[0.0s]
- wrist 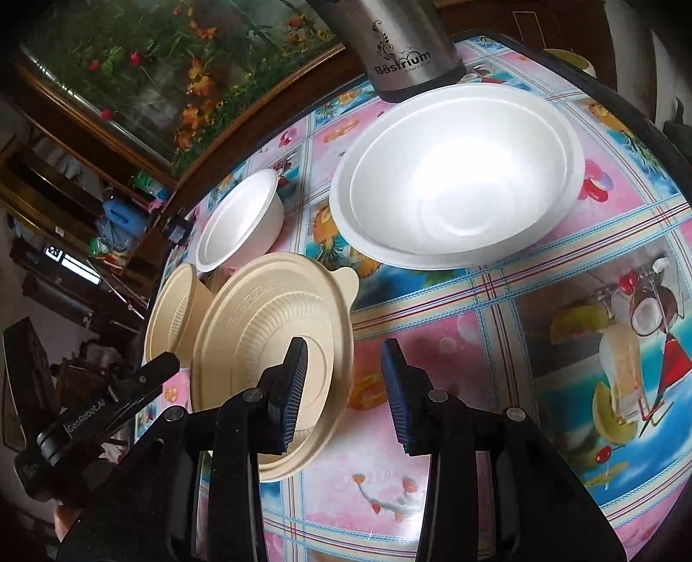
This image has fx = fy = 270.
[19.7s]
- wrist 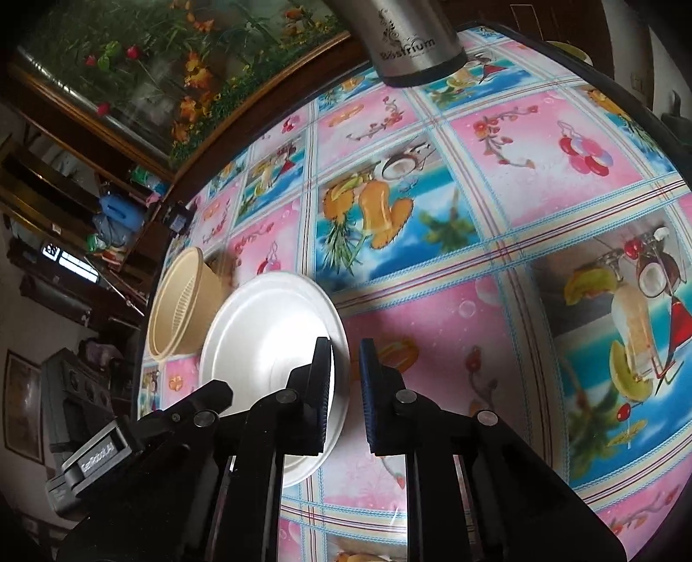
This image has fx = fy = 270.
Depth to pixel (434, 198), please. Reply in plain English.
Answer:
The range from the camera to pixel (434, 198) is 6.9 inches.
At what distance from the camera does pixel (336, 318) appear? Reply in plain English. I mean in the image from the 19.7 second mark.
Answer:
The camera is separated from pixel (336, 318) by 4.8 inches.
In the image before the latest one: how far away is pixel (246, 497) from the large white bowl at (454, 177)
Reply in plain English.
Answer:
A straight line from the large white bowl at (454, 177) to pixel (246, 497) would be 8.2 inches long.
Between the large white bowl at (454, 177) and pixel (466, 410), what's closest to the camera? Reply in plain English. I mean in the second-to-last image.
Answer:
Between the large white bowl at (454, 177) and pixel (466, 410), the one more in the foreground is pixel (466, 410).
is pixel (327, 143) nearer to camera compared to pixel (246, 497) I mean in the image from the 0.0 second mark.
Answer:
no
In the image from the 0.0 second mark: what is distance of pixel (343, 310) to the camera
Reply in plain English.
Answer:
Looking through the camera, pixel (343, 310) is about 4.9 inches away.
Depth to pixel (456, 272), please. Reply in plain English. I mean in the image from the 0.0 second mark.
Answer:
The scene depth at pixel (456, 272) is 5.8 inches.
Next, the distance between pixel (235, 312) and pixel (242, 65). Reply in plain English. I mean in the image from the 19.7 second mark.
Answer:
Taking depth into account, pixel (235, 312) and pixel (242, 65) are 46.7 inches apart.
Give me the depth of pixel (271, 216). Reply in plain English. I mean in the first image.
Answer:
The picture puts pixel (271, 216) at a depth of 9.3 inches.
